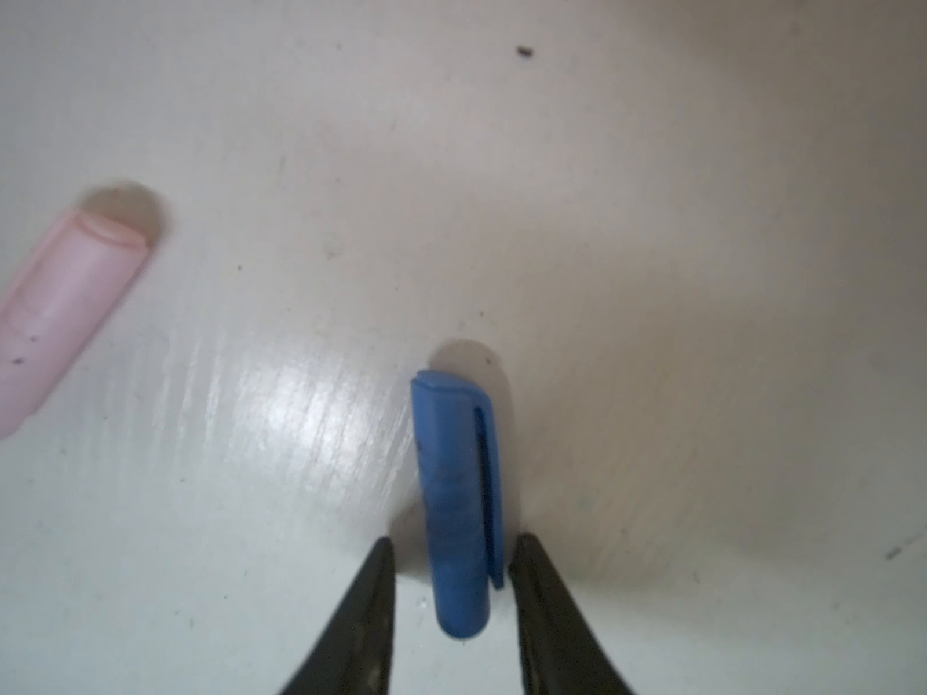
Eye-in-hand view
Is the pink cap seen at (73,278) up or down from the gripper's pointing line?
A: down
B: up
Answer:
B
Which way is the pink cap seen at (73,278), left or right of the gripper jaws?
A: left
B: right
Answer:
A
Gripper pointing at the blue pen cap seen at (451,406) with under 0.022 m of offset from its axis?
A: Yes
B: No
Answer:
B
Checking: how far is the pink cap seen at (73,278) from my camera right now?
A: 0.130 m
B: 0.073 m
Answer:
B
